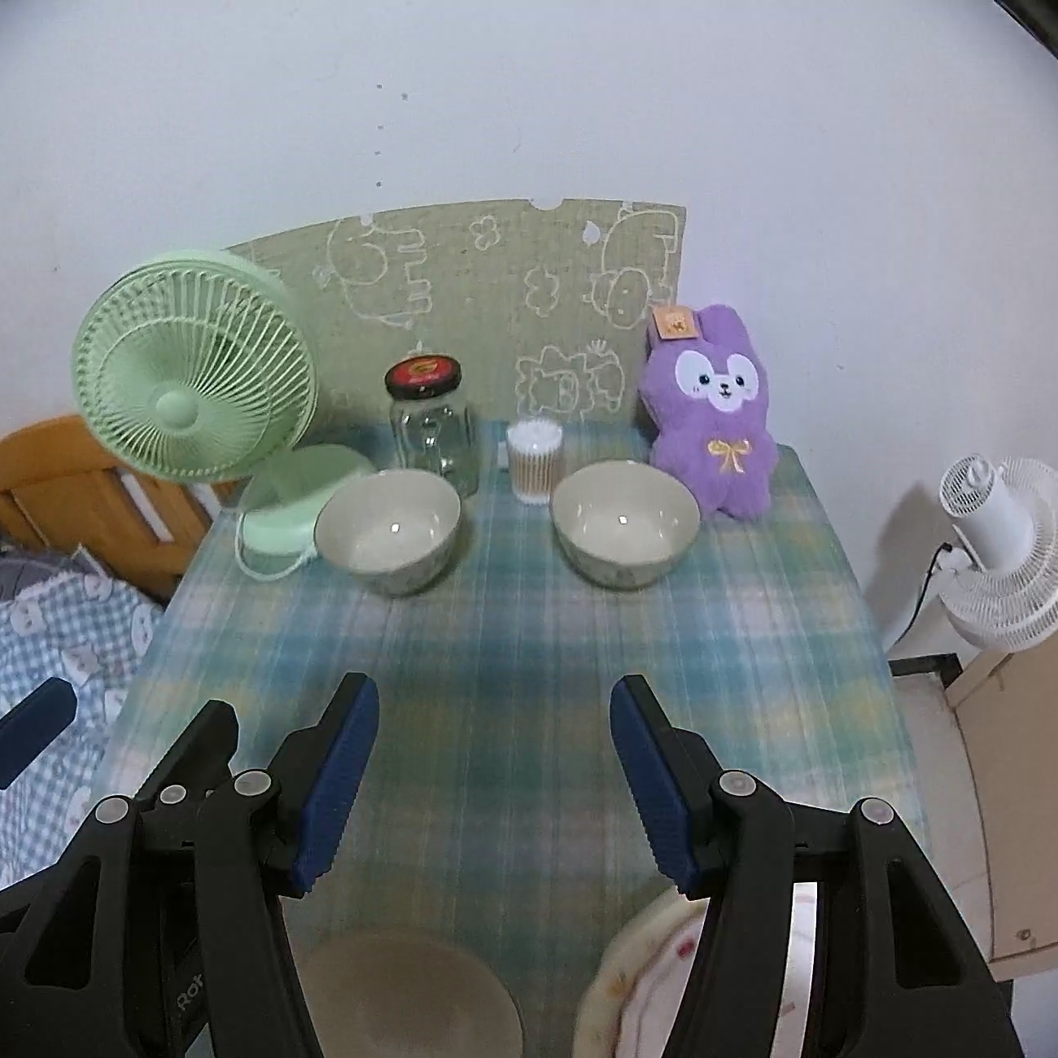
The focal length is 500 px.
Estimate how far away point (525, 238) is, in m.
0.43
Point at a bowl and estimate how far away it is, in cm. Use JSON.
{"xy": [625, 519], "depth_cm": 44.0}
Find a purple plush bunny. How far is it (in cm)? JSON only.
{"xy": [701, 387], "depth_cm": 43.1}
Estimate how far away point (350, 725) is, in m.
0.10
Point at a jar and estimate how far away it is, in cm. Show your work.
Position in the image: (430, 413)
Edge pixels: (394, 435), (470, 420)
Apparent size = √((470 - 394)² + (435 - 420)²) = 77 px
Real size ≈ 7.2 cm
Distance = focal length × real size / apparent size = 500 × 7.2 / 77 = 46.8 cm
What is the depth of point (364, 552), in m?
0.44
